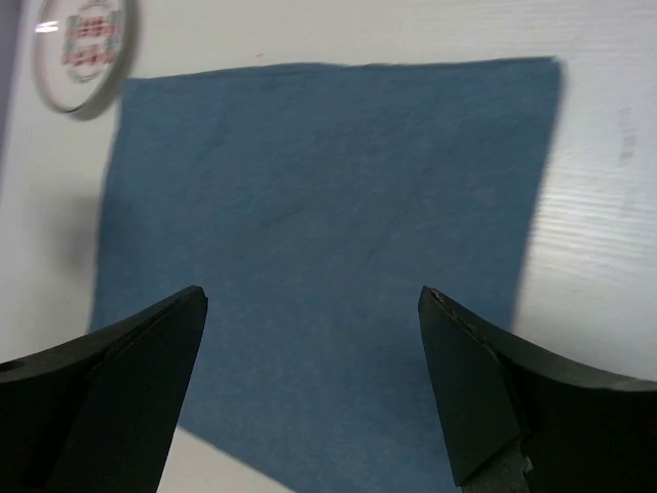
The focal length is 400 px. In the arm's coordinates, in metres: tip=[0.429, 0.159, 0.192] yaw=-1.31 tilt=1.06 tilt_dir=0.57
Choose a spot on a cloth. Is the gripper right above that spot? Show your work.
Cloth: pixel (311, 192)
Where the gripper would land: (432, 295)
Offset right in the picture ≈ -0.102 m
Offset up in the picture ≈ 0.088 m
Picture right, in the arm's axes = (cos(yaw), sin(yaw)) = (cos(-1.31), sin(-1.31)) = (0.258, -0.966)
Picture up, in the arm's axes = (-sin(yaw), cos(yaw)) = (0.966, 0.258)
Move = offset right * picture right + offset up * picture up = -0.102 * (0.258, -0.966) + 0.088 * (0.966, 0.258) = (0.059, 0.121) m
New position = tip + move = (0.429, 0.159) + (0.059, 0.121) = (0.488, 0.280) m
Length of the move = sqrt(0.059^2 + 0.121^2) = 0.135 m
Lined up (within 0.02 m)? 0.135 >= 0.02, so no
